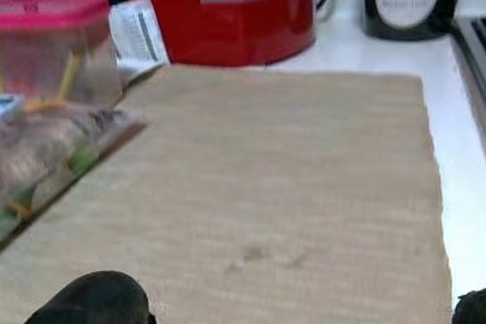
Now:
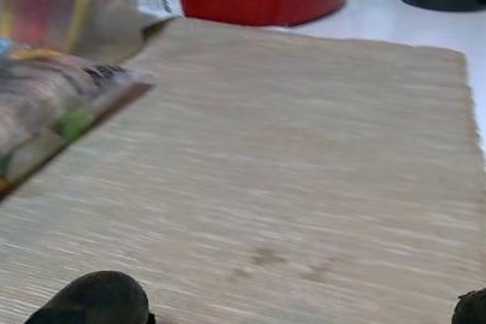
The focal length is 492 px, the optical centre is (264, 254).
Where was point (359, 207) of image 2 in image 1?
[330, 210]
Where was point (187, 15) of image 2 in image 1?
[172, 61]
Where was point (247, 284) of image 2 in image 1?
[239, 276]
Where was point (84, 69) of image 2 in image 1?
[89, 113]
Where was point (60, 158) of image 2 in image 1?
[73, 190]
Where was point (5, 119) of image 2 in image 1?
[27, 159]
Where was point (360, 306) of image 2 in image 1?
[332, 285]
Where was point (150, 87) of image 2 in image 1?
[145, 126]
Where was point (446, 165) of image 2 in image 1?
[404, 171]
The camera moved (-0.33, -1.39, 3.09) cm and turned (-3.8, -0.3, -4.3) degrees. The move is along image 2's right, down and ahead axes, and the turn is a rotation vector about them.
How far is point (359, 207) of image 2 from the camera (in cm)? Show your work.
Same point in image 1: (330, 210)
Lens distortion: small
With the camera's turn undone = (330, 210) rotated by (3.8, 0.3, 4.3) degrees = (338, 182)
Parallax in y = 182 - 207 = -25 px
Pixels from centre = 182 - 254 = -72 px
Depth = (focal length * move down - pixels from centre * move ahead) / parallax = (492 * (-1.39) - (-72) * 3.09) / (-25) = (-683.88 - (-222.48)) / (-25) = -461.4 / (-25) = 18.5 cm
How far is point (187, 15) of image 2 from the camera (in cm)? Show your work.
Same point in image 1: (172, 61)
Lens distortion: small
With the camera's turn undone = (172, 61) rotated by (3.8, 0.3, 4.3) degrees = (188, 16)
Parallax in x = 188 - 187 = 1 px, too small to triangulate
Depth by eye ~ 36.8 cm
